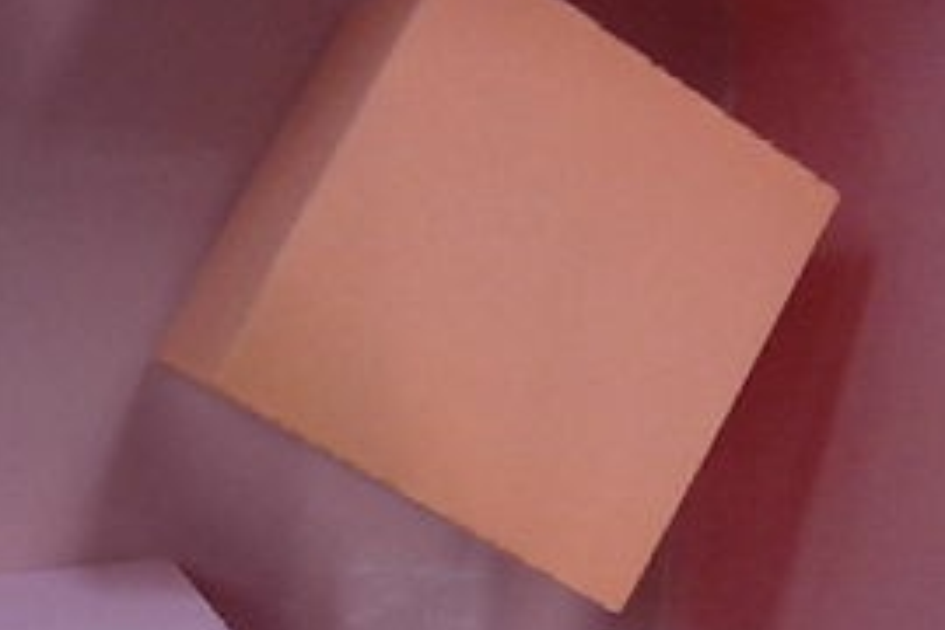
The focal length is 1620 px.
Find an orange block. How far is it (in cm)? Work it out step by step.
Pixel: (502, 271)
Edge pixels: (388, 482), (629, 46)
Apparent size = √((629 - 388)² + (482 - 46)²) = 498 px
Physical size ≈ 6.2 cm
Distance = focal length · physical size / apparent size = 1620 · 6.2 / 498 = 20.2 cm
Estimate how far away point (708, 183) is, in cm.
20.7
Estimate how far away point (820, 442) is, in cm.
23.9
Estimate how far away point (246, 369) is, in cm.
19.1
